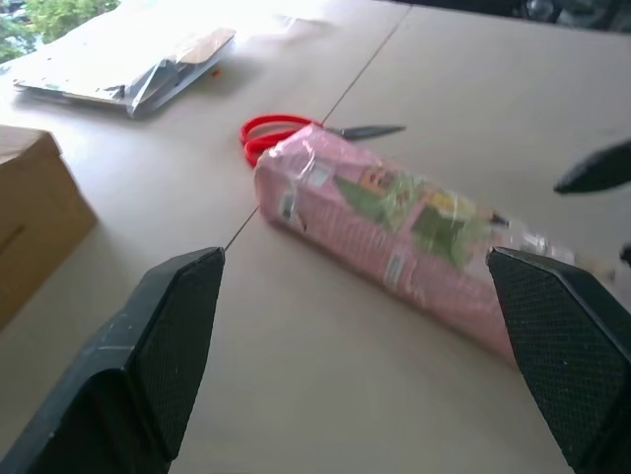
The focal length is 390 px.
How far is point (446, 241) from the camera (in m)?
0.224
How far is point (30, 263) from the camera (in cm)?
26.6
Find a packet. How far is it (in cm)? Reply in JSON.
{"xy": [394, 237], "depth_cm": 23.3}
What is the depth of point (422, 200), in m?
0.237
